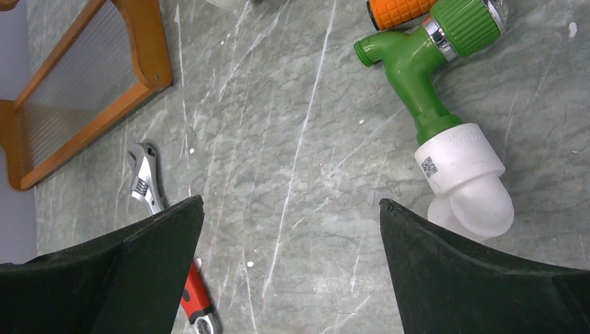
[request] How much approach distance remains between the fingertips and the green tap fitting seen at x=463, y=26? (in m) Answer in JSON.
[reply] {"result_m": 0.082}
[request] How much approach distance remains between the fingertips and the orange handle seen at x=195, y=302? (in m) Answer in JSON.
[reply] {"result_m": 0.012}
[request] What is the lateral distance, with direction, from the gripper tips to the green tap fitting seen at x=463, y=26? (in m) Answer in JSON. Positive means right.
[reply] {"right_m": 0.094}
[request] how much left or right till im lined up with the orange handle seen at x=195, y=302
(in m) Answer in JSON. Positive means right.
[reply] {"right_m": -0.105}
